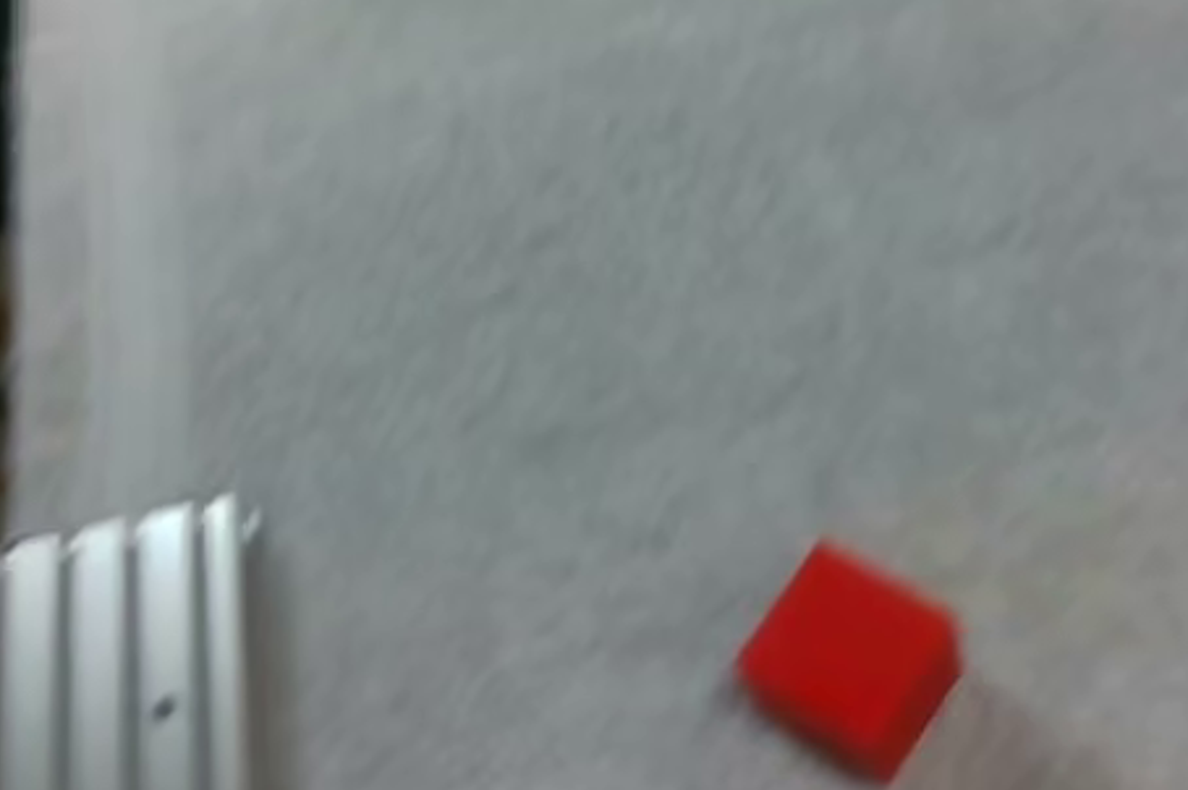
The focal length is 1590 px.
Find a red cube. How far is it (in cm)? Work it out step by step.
Location: (849, 660)
Endpoints: (773, 604), (933, 713)
Apparent size = sqrt((933 - 773)^2 + (713 - 604)^2) = 194 px
Real size ≈ 4.8 cm
Distance from the camera = focal length * real size / apparent size = 1590 * 4.8 / 194 = 39.3 cm
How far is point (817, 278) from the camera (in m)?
0.466
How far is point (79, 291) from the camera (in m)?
0.507
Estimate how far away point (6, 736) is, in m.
0.424
